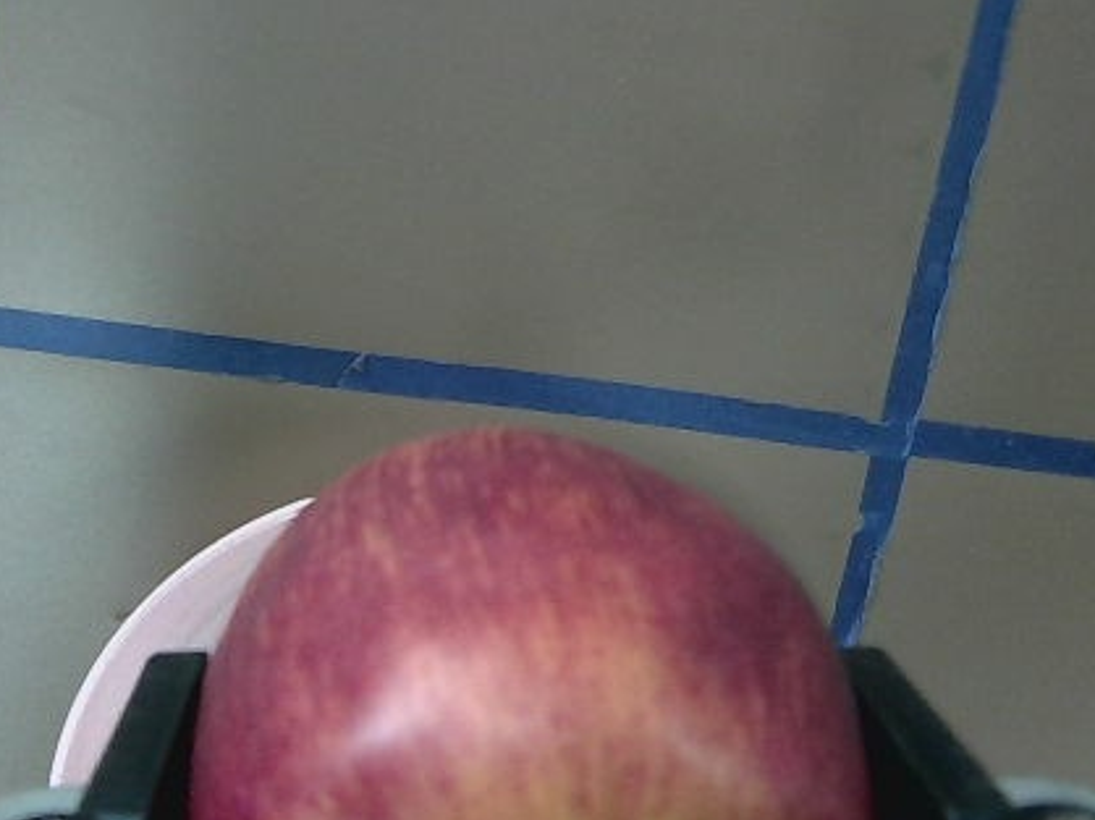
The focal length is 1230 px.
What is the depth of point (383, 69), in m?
0.288
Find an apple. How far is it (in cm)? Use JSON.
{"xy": [527, 787], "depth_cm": 11.1}
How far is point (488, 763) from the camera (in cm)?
11.1
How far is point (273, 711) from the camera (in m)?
0.122
